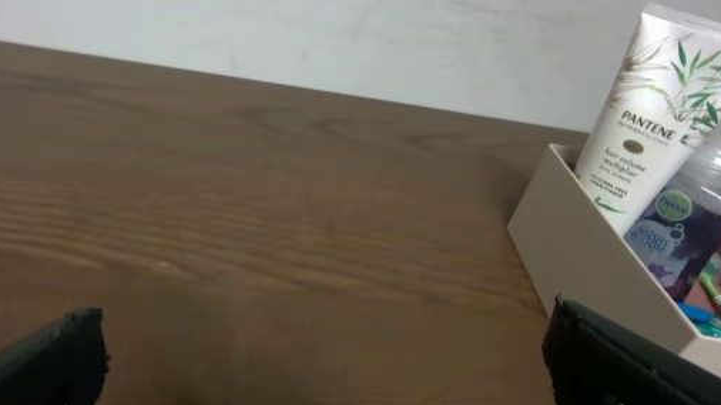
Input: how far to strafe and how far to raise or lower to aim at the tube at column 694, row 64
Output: right by 23.3 centimetres, up by 0.3 centimetres
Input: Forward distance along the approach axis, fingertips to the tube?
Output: 21.1 centimetres
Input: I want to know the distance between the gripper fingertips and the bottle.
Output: 36.6 centimetres
